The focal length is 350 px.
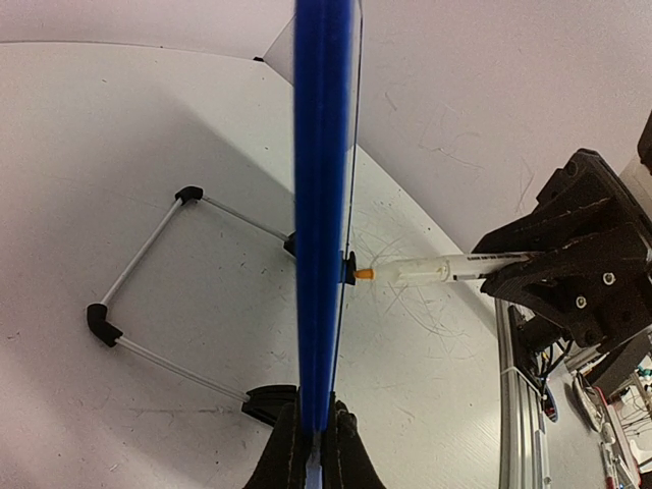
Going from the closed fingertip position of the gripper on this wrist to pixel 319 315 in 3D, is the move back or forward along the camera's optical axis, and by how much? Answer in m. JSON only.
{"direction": "back", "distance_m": 0.041}

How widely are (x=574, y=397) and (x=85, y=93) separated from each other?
3.312 feet

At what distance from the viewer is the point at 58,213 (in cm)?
18.5

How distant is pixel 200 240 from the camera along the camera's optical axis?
258 millimetres

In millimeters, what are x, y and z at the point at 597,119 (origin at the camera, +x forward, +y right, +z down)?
(514, 565, -239)

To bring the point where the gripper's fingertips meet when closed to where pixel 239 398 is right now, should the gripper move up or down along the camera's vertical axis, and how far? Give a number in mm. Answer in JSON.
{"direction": "down", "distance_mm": 45}

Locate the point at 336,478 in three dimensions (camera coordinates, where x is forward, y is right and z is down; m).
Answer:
(0.062, 0.004, 0.052)

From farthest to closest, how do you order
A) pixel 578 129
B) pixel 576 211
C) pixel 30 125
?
pixel 578 129 → pixel 30 125 → pixel 576 211

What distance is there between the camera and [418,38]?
61.6 cm

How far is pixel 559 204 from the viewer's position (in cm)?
13.0

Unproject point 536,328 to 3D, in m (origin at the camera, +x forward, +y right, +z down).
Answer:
(0.514, 0.385, 0.159)

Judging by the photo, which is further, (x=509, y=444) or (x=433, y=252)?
(x=433, y=252)

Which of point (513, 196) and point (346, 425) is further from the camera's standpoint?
point (513, 196)

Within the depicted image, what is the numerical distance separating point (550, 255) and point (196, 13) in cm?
60.3

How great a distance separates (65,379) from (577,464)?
0.713 metres

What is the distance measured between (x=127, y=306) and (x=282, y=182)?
25.0 centimetres

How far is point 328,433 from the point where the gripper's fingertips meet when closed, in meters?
0.020

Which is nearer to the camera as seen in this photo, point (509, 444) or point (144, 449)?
point (144, 449)

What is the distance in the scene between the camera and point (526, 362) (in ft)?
1.552

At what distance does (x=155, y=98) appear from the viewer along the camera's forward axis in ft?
1.138

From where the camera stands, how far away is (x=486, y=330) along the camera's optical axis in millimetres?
499

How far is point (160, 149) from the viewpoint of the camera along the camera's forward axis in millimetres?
297

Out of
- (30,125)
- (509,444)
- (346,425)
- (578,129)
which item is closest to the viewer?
(346,425)

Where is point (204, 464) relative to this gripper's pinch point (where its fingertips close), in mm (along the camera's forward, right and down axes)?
(55, -60, 67)

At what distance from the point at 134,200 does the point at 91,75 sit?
0.194 m

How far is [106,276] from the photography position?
18.5 cm

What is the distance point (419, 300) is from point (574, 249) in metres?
0.311
